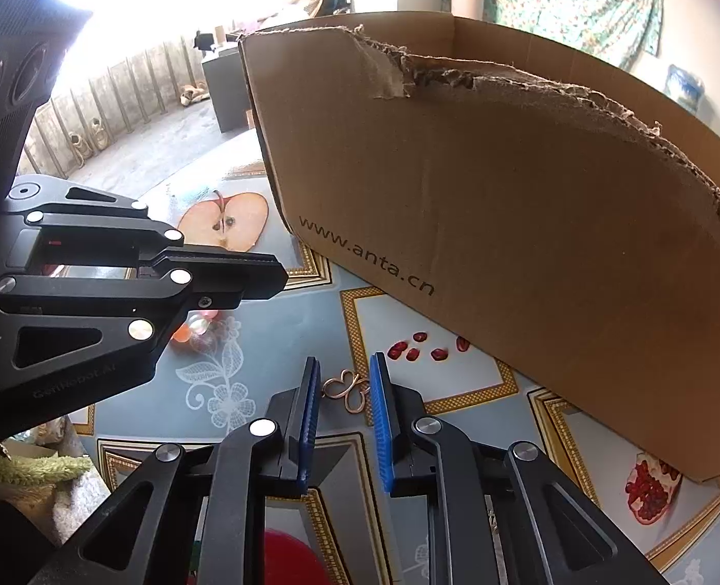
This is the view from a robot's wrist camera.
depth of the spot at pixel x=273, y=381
15.1 cm
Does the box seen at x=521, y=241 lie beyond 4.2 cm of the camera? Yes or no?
Yes
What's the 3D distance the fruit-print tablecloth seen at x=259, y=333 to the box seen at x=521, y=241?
13.7 cm
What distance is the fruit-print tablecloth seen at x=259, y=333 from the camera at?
16.7 cm
